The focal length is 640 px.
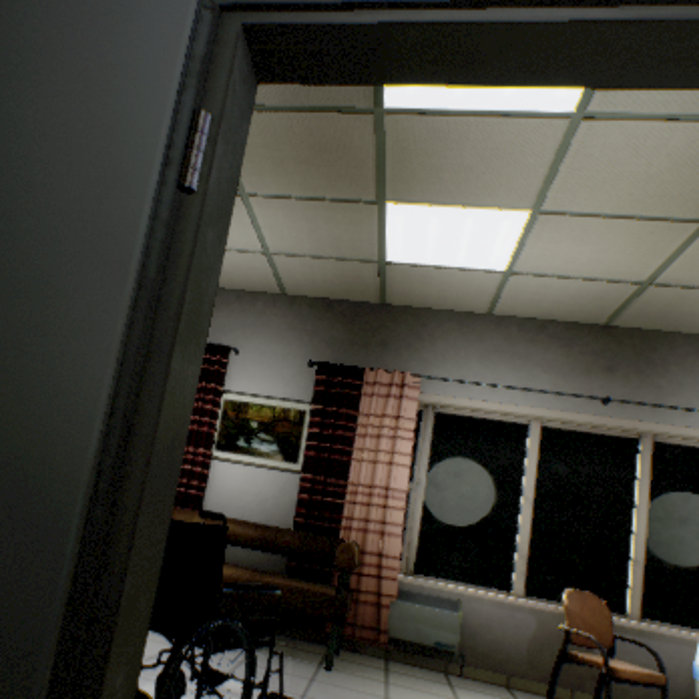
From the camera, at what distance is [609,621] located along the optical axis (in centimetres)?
538

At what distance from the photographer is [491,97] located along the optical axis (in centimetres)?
357

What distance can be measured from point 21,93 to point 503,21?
993 millimetres

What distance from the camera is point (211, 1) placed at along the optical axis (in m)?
1.49

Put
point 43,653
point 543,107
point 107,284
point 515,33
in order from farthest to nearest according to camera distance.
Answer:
point 543,107
point 515,33
point 107,284
point 43,653

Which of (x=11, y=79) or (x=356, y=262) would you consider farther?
(x=356, y=262)

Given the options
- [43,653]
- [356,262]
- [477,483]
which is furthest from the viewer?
[477,483]

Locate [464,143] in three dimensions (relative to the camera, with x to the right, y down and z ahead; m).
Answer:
(0.62, -1.16, 3.96)

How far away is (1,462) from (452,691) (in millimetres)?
4706

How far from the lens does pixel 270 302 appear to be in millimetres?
6677

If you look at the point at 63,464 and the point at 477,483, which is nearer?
the point at 63,464

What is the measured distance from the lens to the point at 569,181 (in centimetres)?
423

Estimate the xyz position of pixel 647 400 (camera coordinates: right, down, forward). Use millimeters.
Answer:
(2569, 491, 6212)

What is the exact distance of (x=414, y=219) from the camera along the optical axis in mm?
4880

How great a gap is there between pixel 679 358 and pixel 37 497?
6257 millimetres

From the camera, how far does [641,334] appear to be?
6387mm

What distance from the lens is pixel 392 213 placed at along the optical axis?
4.83 m

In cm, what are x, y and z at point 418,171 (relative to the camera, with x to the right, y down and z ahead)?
(40, -110, 428)

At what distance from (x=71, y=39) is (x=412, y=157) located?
119 inches

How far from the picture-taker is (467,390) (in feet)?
20.7

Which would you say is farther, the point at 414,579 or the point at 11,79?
the point at 414,579

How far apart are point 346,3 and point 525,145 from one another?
268cm

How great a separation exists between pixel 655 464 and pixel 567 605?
5.52 ft
